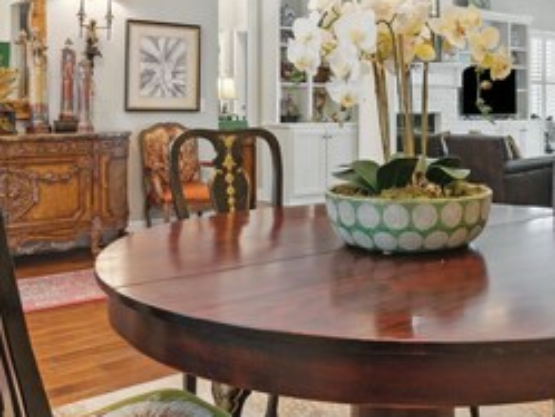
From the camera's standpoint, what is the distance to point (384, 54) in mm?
1560

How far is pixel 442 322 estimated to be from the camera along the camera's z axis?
1078mm

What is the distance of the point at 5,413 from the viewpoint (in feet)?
4.10

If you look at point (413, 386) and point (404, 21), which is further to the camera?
point (404, 21)

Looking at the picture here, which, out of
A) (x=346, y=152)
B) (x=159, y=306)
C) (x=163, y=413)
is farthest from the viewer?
(x=346, y=152)

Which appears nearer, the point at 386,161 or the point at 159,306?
the point at 159,306

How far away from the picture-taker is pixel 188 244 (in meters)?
1.75

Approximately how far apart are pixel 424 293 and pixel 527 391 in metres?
0.27

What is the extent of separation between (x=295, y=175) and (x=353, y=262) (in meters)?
6.15

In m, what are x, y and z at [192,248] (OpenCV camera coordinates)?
(-0.18, 0.08, 1.70)

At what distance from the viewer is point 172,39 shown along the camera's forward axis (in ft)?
19.7

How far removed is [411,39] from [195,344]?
0.81m

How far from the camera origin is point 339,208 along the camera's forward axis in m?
1.56

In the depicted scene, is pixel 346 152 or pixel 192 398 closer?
pixel 192 398

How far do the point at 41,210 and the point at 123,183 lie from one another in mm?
610

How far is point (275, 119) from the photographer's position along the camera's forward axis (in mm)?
7871

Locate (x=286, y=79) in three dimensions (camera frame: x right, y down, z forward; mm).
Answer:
(114, -1439, 7888)

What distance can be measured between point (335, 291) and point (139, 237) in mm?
744

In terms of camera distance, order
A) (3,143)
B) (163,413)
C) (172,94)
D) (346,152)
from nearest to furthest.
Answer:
(163,413)
(3,143)
(172,94)
(346,152)

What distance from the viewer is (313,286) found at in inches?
51.7

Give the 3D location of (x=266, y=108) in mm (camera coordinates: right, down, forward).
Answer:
(-100, -1114, 7901)

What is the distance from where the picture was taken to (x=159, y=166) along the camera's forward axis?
582cm

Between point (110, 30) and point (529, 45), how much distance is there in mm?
6461
